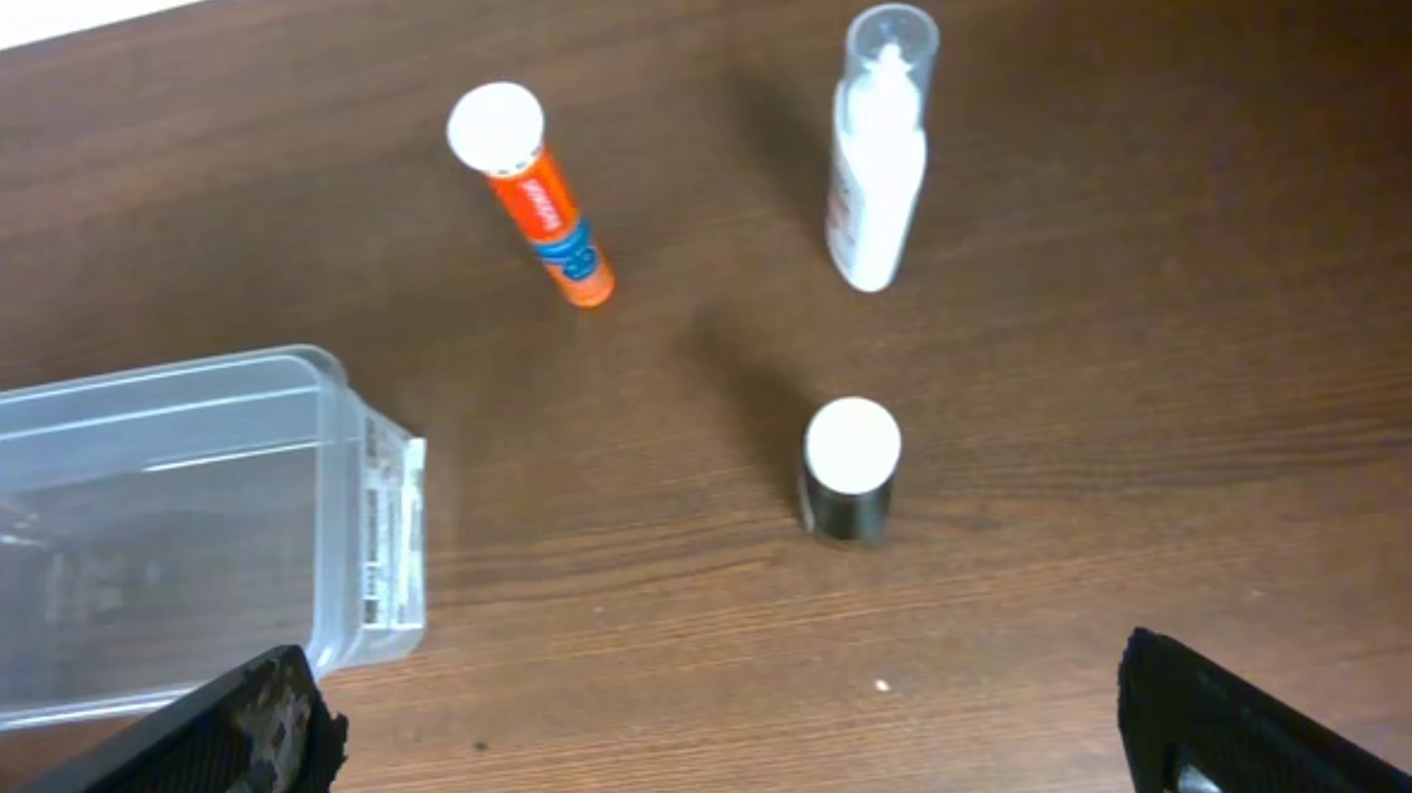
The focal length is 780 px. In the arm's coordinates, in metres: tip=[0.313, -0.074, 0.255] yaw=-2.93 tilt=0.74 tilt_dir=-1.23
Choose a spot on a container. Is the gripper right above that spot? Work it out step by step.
Container: pixel (177, 505)
Where the gripper would land: (759, 660)
Error right in the picture ≈ -0.304 m
Error up in the picture ≈ 0.074 m
Picture right, in the arm's axes = (cos(yaw), sin(yaw)) = (cos(-2.93), sin(-2.93)) = (-0.978, -0.210)
Picture up, in the arm's axes = (-sin(yaw), cos(yaw)) = (0.210, -0.978)
Move = error right * picture right + error up * picture up = -0.304 * (-0.978, -0.210) + 0.074 * (0.210, -0.978) = (0.313, -0.009) m
Goal = tip + move = (0.313, -0.074) + (0.313, -0.009) = (0.626, -0.083) m
Distance to move = sqrt(0.313^2 + (-0.009)^2) = 0.313 m
Lined up (within 0.02 m)? 0.313 >= 0.02, so no
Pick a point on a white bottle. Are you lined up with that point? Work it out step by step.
White bottle: pixel (894, 34)
Where the gripper would land: (759, 660)
Error right in the picture ≈ 0.055 m
Error up in the picture ≈ 0.210 m
Picture right, in the arm's axes = (cos(yaw), sin(yaw)) = (cos(-2.93), sin(-2.93)) = (-0.978, -0.210)
Picture up, in the arm's axes = (-sin(yaw), cos(yaw)) = (0.210, -0.978)
Move = error right * picture right + error up * picture up = 0.055 * (-0.978, -0.210) + 0.210 * (0.210, -0.978) = (-0.010, -0.217) m
Goal = tip + move = (0.313, -0.074) + (-0.010, -0.217) = (0.303, -0.291) m
Distance to move = sqrt((-0.010)^2 + (-0.217)^2) = 0.217 m
Lined up (within 0.02 m)? 0.217 >= 0.02, so no
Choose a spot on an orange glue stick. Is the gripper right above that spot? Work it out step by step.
Orange glue stick: pixel (495, 125)
Where the gripper would land: (759, 660)
Error right in the picture ≈ -0.087 m
Error up in the picture ≈ 0.184 m
Picture right, in the arm's axes = (cos(yaw), sin(yaw)) = (cos(-2.93), sin(-2.93)) = (-0.978, -0.210)
Picture up, in the arm's axes = (-sin(yaw), cos(yaw)) = (0.210, -0.978)
Move = error right * picture right + error up * picture up = -0.087 * (-0.978, -0.210) + 0.184 * (0.210, -0.978) = (0.124, -0.162) m
Goal = tip + move = (0.313, -0.074) + (0.124, -0.162) = (0.437, -0.236) m
Distance to move = sqrt(0.124^2 + (-0.162)^2) = 0.204 m
Lined up (within 0.02 m)? 0.204 >= 0.02, so no
